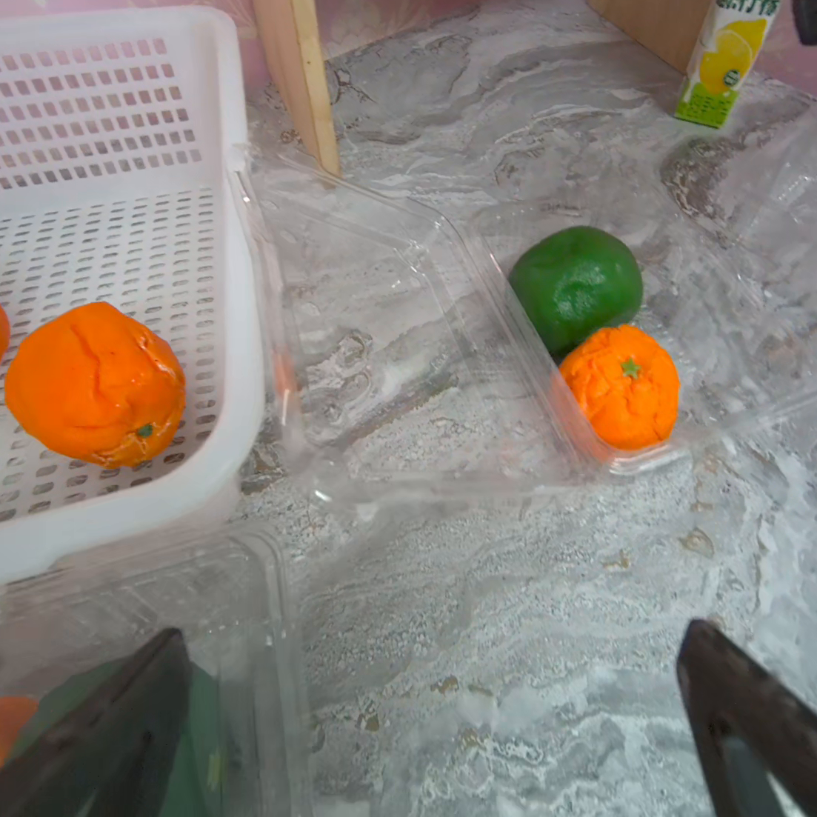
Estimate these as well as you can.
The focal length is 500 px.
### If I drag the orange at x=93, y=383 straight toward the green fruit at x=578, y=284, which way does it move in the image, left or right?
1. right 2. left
1.

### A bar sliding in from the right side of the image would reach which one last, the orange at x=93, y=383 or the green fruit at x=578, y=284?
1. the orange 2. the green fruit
1.

